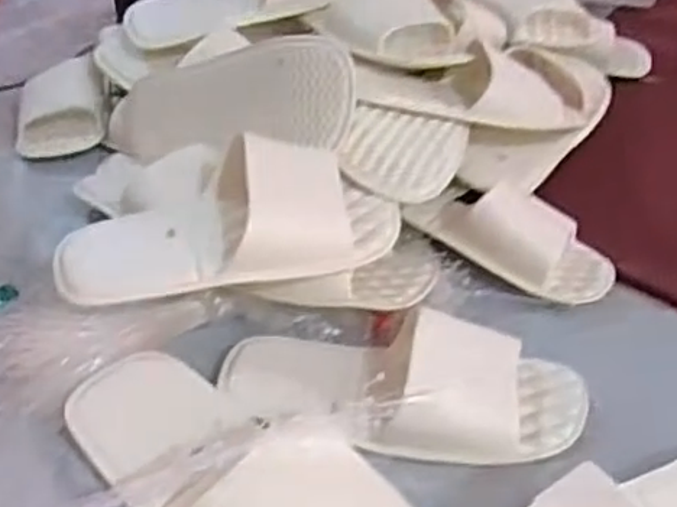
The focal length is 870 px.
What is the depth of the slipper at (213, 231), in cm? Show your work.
Edge pixels: (54, 255), (396, 205)
Physical size parallel to the image plane ≈ 24.2 cm
Apparent size = √((396 - 54)² + (255 - 205)²) = 346 px
Distance = focal length × physical size / apparent size = 870 × 24.2 / 346 = 60.8 cm
